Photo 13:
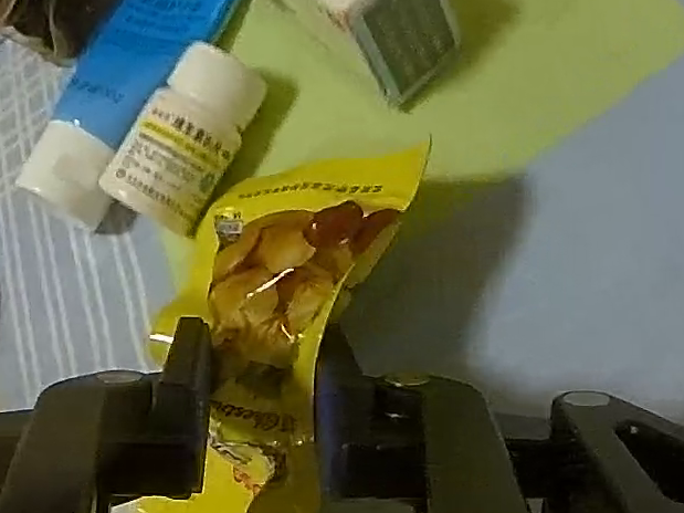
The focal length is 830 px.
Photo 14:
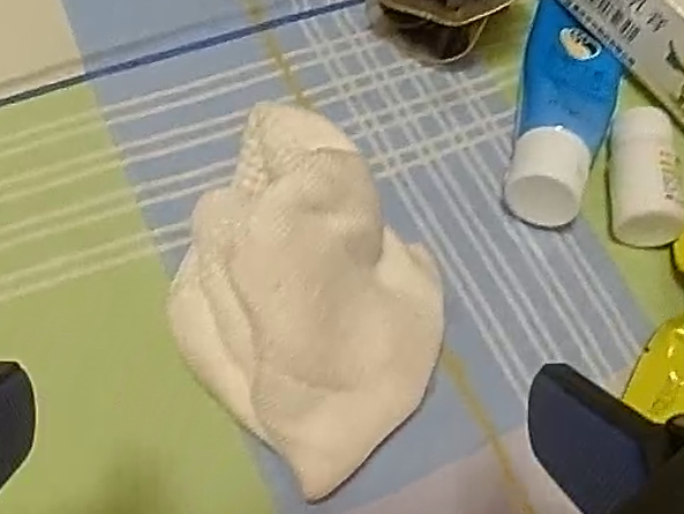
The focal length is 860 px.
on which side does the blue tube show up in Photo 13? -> left
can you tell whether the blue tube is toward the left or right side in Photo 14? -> right
